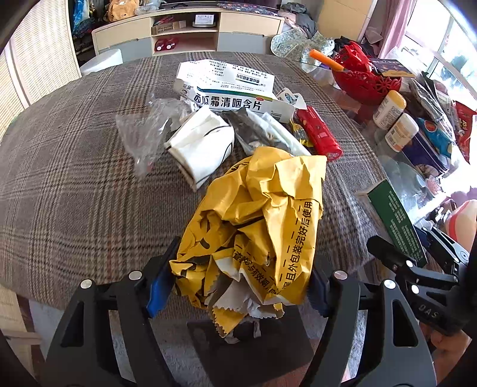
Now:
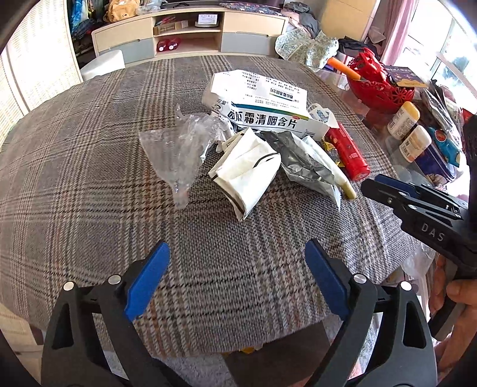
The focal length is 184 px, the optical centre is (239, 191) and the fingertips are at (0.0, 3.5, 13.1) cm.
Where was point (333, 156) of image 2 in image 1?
[300, 136]
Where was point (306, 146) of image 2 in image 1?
[261, 121]
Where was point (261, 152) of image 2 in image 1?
[212, 125]
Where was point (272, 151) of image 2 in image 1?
[225, 124]
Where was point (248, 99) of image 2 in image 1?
[215, 85]
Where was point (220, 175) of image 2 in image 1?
[173, 145]
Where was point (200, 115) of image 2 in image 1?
[169, 100]
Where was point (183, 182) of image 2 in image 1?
[146, 155]
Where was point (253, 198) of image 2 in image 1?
[203, 165]
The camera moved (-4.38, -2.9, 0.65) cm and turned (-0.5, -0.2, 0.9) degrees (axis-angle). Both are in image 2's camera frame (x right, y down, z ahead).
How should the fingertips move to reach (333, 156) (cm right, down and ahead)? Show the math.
Same point in image 1: (300, 136)
Lens distortion: too large to triangulate
Depth by eye ≈ 21.6 cm
Right of the camera ≈ 12.3 cm
Down from the camera ≈ -4.7 cm
Offset = (right, down, depth) − fingertips = (12.3, -4.7, 21.6) − (0.0, 3.5, 13.1) = (12.3, -8.2, 8.5) cm
Would closing now pinch that exact spot? no
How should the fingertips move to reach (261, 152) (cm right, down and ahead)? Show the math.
Same point in image 1: (212, 125)
Lens distortion: small
Without the rotation = (212, 125) rotated by (0.5, 0.2, -0.9) degrees = (212, 124)
Shift in x = 212 − 261 = -49 px
Pixels from centre = 212 − 239 = -27 px
Depth = (focal length × move right − pixels from centre × move ahead) / shift = (184 × (-4.38) − (-27) × 0.65) / (-49) = (-805.92 − (-17.55)) / (-49) = -788.37 / (-49) = 16.1 cm
Right of the camera = (x − centre x) × depth / focal length = (261 − 239) × 16.1 / 184 = 1.9 cm
Down from the camera = (y − centre y) × depth / focal length = (152 − 191) × 16.1 / 184 = -3.4 cm
Offset = (right, down, depth) − fingertips = (1.9, -3.4, 16.1) − (0.0, 3.5, 13.1) = (1.9, -6.9, 3.0) cm
Would closing now pinch that exact spot? no
